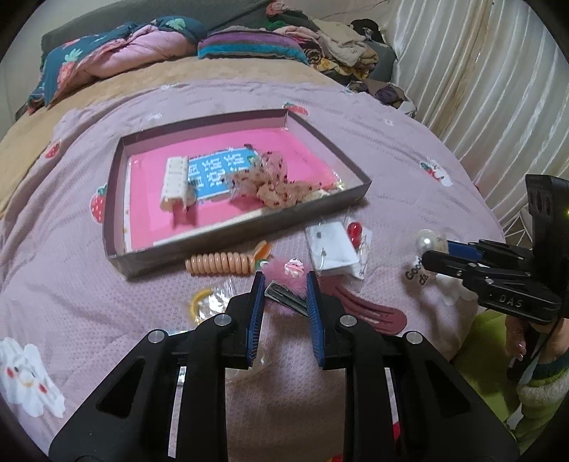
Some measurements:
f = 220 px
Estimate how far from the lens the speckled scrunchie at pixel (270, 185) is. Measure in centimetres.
The speckled scrunchie at pixel (270, 185) lies at roughly 24.1 centimetres from the camera.

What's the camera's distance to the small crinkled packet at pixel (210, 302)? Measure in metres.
Seen from the camera, the small crinkled packet at pixel (210, 302) lies at a depth of 0.173 metres.

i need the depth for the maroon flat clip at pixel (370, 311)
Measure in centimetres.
The maroon flat clip at pixel (370, 311) has a depth from the camera of 19.2 centimetres.

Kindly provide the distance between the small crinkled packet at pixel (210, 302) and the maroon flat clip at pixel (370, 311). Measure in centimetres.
The distance separating the small crinkled packet at pixel (210, 302) and the maroon flat clip at pixel (370, 311) is roughly 15.0 centimetres.

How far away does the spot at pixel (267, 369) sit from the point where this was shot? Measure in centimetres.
The spot at pixel (267, 369) is at a depth of 14.7 centimetres.

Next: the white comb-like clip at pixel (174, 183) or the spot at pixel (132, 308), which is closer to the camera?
Looking at the white comb-like clip at pixel (174, 183) and the spot at pixel (132, 308), the camera sits closer to the spot at pixel (132, 308).

